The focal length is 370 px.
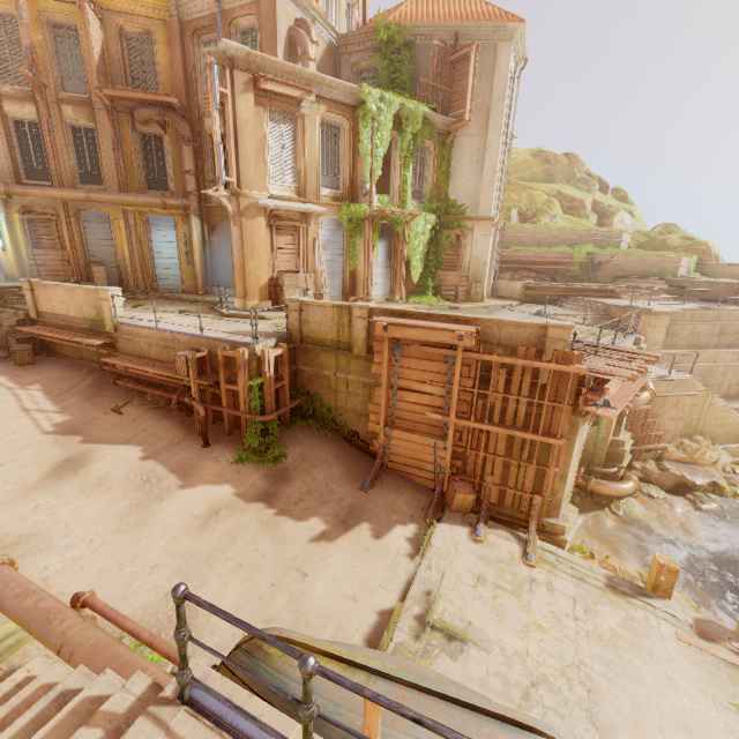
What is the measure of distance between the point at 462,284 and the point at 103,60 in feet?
65.0

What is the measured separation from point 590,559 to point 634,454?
865 centimetres

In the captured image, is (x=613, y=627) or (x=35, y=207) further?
(x=35, y=207)

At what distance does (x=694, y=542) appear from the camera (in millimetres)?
13352

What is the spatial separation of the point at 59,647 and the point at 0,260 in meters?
20.5

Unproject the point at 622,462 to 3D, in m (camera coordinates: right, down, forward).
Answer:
(9.94, 3.64, 14.48)

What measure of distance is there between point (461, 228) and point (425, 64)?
7949 millimetres

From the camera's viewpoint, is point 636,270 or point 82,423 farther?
point 636,270

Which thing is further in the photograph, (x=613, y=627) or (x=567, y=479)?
(x=567, y=479)

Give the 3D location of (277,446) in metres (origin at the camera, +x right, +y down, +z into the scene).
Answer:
(-2.75, 2.30, 11.08)

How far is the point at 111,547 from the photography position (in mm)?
7852

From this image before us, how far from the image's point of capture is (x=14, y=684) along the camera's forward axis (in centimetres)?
382

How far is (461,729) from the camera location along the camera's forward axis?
4707 millimetres

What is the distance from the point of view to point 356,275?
1794cm

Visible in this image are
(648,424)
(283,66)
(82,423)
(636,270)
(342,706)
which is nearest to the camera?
(342,706)

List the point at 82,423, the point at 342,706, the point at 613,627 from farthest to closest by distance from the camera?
1. the point at 82,423
2. the point at 613,627
3. the point at 342,706

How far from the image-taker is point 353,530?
28.9ft

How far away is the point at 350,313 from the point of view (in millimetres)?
11008

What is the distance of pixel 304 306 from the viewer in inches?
457

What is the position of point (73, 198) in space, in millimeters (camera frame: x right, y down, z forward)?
(-13714, -7940, 17109)

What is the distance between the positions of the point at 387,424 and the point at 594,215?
1256 inches

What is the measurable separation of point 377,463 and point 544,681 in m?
5.90

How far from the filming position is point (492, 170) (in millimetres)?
19266
